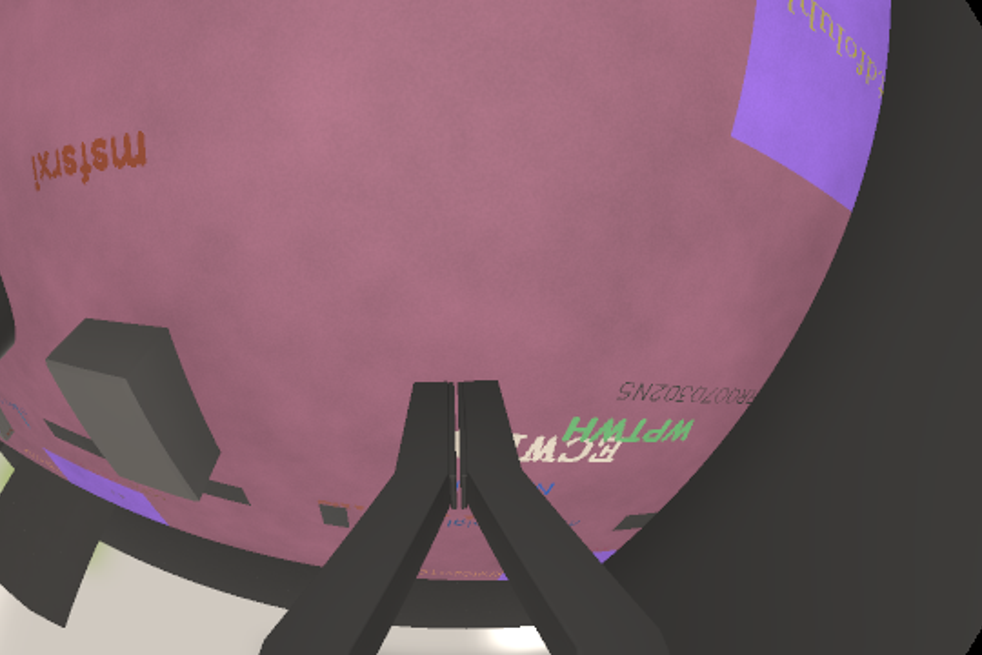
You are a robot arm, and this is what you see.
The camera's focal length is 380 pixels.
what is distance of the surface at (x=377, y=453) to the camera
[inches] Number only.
5.2

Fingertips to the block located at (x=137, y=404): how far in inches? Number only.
3.7

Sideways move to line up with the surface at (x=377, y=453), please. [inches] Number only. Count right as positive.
-1.1

